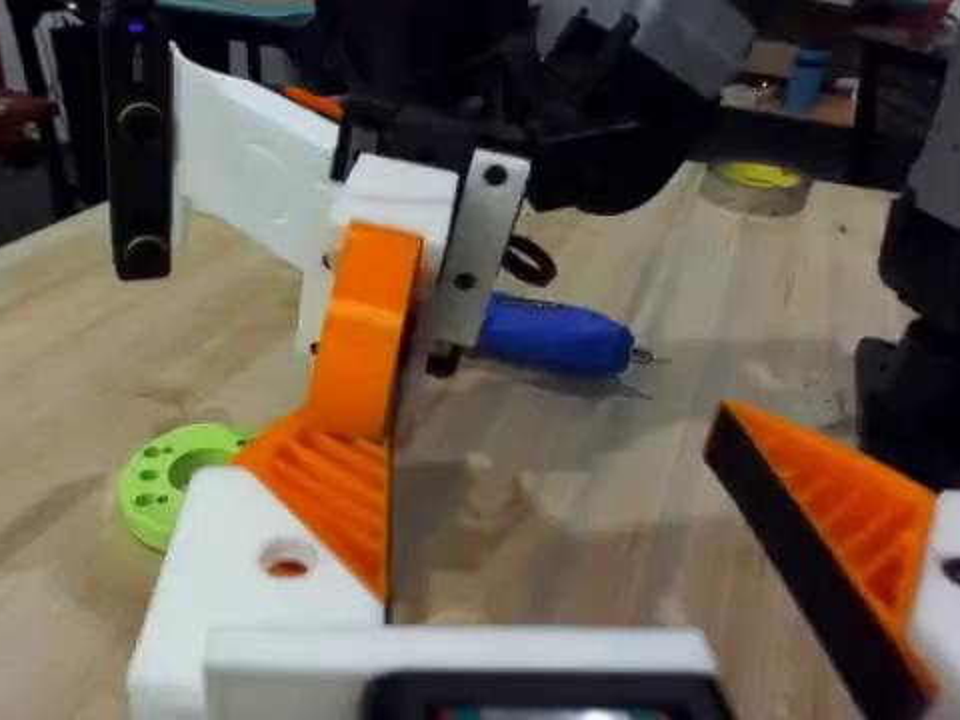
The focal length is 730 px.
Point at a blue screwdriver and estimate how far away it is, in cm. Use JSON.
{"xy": [557, 335], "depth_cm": 48.3}
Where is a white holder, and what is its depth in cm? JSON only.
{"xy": [235, 589], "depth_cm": 14.0}
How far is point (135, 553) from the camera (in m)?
0.370
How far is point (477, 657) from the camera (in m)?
0.102
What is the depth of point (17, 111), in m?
1.437
